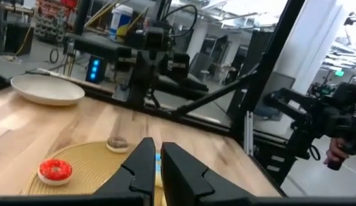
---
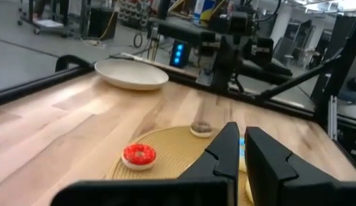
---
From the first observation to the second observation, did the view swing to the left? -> yes
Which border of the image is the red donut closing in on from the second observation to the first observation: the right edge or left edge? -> left edge
